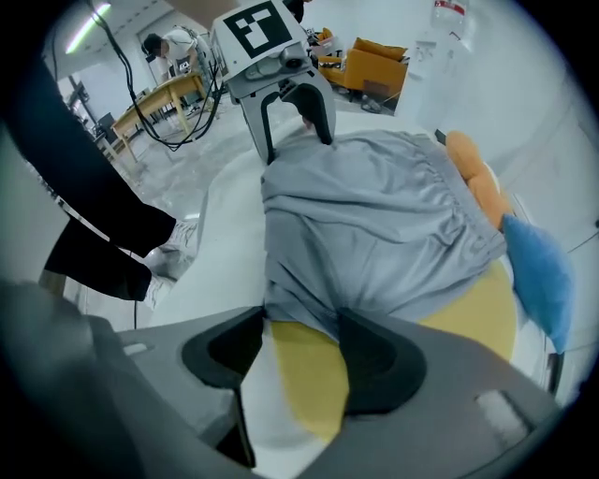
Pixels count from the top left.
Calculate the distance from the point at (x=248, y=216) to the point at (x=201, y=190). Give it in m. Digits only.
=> 0.496
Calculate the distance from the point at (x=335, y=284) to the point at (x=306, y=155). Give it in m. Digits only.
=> 0.150
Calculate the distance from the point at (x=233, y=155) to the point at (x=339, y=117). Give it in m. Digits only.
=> 0.546
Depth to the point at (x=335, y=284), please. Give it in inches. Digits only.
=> 4.0
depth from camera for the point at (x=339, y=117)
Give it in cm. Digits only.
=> 23.8
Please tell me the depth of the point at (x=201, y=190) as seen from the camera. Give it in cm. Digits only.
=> 48.7
